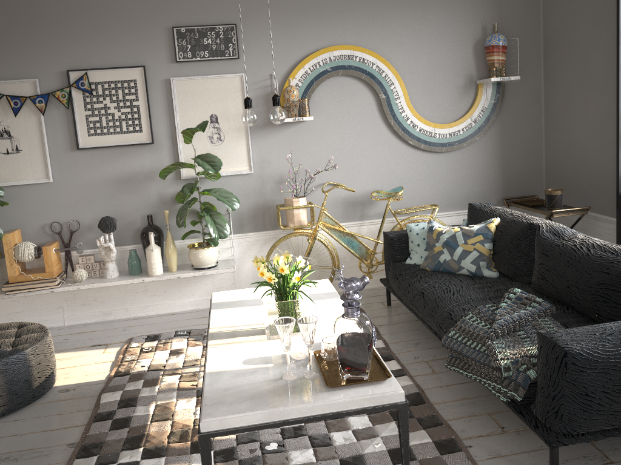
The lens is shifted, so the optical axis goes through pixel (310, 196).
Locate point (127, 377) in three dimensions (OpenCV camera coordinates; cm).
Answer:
(-111, 110, 325)

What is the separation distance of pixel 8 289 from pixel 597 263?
3.86 metres

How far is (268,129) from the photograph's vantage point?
14.4 feet

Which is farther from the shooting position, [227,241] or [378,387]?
[227,241]

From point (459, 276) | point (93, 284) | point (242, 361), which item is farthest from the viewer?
point (93, 284)

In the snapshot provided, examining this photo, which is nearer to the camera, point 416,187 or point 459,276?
point 459,276

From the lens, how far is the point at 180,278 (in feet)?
14.5

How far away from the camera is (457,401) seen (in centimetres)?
274

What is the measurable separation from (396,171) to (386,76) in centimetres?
80

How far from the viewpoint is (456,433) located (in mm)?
2458

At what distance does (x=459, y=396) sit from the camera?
9.13ft

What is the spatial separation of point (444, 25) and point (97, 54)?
281 centimetres

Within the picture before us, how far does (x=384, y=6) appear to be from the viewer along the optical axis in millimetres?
4412

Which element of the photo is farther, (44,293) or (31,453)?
(44,293)

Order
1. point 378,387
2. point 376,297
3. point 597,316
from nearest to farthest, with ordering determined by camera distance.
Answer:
1. point 378,387
2. point 597,316
3. point 376,297

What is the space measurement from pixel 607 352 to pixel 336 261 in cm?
261

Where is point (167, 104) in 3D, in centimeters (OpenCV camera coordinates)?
(-113, -72, 425)

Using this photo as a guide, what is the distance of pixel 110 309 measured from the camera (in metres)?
4.38

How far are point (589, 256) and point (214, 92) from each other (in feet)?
9.56

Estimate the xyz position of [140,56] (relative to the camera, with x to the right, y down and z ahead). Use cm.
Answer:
(-132, -108, 417)

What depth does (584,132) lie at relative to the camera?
4.22m

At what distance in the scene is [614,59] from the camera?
3822mm

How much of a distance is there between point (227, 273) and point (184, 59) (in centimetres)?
176
